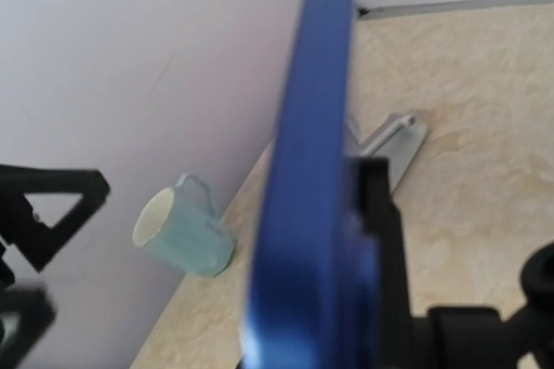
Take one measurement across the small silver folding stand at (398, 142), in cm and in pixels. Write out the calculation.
Real size: about 4.8 cm
Endpoints: (381, 125), (413, 157)
Size in the image = sqrt((413 - 381)^2 + (157 - 125)^2) = 45 px
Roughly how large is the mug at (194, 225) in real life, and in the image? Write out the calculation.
Real size: about 12.5 cm
Endpoints: (148, 202), (235, 246)
Size in the image = sqrt((235 - 148)^2 + (246 - 202)^2) = 97 px
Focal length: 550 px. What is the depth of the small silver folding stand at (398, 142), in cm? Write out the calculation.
Depth = focal length * real size / size in the image = 550 * 4.8 / 45 = 58.7 cm
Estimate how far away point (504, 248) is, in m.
0.436
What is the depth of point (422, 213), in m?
0.520
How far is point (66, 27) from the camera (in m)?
0.650
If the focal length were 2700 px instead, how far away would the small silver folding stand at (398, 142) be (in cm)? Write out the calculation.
Depth = focal length * real size / size in the image = 2700 * 4.8 / 45 = 288.0 cm
